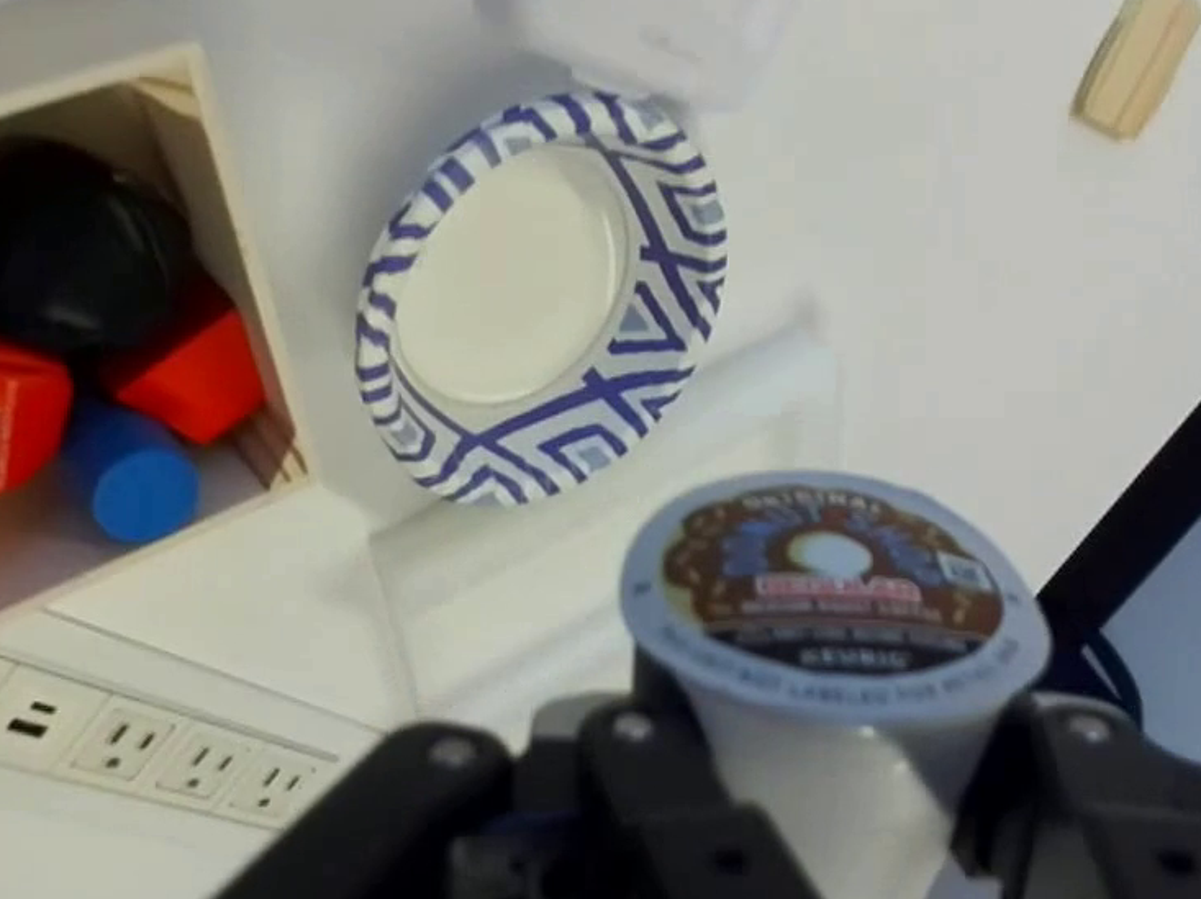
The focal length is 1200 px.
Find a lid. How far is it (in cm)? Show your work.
Pixel: (824, 598)
Opposite edges: (623, 572), (1046, 625)
Span in pixels = √((1046 − 623)² + (625 − 572)²) = 426 px
Physical span ≈ 5.2 cm
Depth = focal length × physical span / span in pixels = 1200 × 5.2 / 426 = 14.6 cm
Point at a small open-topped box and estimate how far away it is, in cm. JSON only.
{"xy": [59, 66], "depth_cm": 26.6}
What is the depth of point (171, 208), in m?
0.33
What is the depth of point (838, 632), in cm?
14.1
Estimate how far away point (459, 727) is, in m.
0.12
